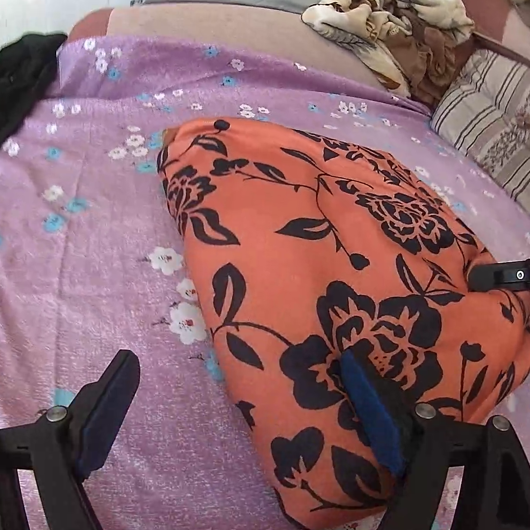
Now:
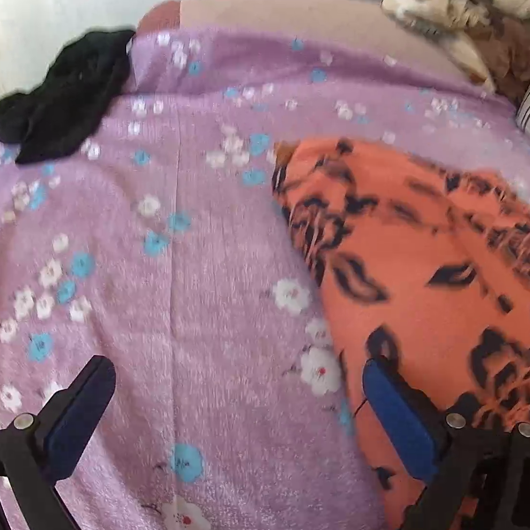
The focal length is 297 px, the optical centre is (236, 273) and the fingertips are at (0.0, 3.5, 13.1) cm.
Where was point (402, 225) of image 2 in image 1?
[263, 183]
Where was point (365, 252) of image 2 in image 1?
[221, 205]
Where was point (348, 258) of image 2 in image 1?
[203, 210]
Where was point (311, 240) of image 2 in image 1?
[180, 204]
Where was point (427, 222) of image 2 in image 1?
[291, 182]
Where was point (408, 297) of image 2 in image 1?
[257, 243]
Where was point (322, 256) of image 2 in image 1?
[185, 215]
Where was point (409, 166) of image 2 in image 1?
[287, 138]
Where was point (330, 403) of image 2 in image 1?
[197, 351]
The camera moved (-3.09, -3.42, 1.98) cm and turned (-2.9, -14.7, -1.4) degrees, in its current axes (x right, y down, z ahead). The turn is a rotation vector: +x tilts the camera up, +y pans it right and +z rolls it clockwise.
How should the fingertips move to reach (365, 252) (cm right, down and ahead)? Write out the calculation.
Match in image 1: (221, 205)
Lens distortion: too large to triangulate
Estimated depth: about 14.0 cm
Right of the camera: about 6.5 cm
Down from the camera: about -1.1 cm
From the fingertips = (right, down, depth) - fingertips = (6.5, -1.1, 14.0) - (0.0, 3.5, 13.1) = (6.5, -4.6, 0.9) cm
If I closed now, would that point be between the fingertips? no
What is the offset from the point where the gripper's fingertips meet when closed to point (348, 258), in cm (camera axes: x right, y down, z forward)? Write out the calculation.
Match in image 1: (203, 210)
Lens distortion: too large to triangulate
Estimated depth: about 14.4 cm
Right of the camera: about 5.7 cm
Down from the camera: about -0.8 cm
From the fingertips = (right, down, depth) - fingertips = (5.7, -0.8, 14.4) - (0.0, 3.5, 13.1) = (5.7, -4.3, 1.3) cm
If I closed now, would that point be between the fingertips? no
